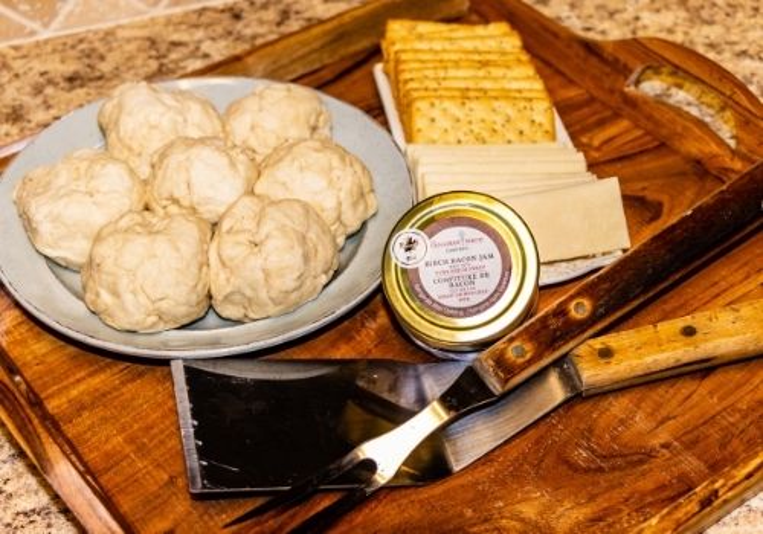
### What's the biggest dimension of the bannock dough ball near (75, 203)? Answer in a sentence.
In the real world, the longest dimension of the bannock dough ball near (75, 203) is about 5.5 centimetres.

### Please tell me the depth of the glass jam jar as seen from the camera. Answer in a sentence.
As far as I can tell, the glass jam jar is 72.7 centimetres from the camera.

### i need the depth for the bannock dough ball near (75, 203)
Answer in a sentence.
Seen from the camera, the bannock dough ball near (75, 203) lies at a depth of 73.1 centimetres.

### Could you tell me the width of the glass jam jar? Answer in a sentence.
In reality, the glass jam jar is 7.0 centimetres wide.

